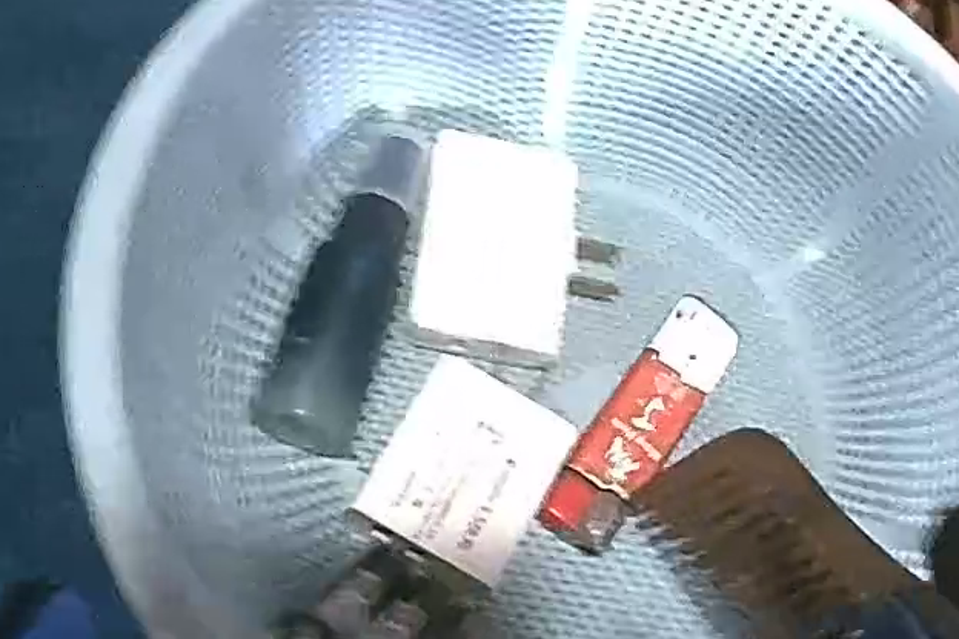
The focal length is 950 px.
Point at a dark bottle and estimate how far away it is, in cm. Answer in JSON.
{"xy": [335, 315], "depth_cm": 23.5}
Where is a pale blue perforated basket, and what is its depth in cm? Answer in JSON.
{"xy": [122, 288], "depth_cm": 17.2}
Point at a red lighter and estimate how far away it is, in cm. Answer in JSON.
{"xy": [647, 418], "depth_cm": 25.3}
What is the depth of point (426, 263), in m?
0.25
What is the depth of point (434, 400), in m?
0.23
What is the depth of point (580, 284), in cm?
27.3
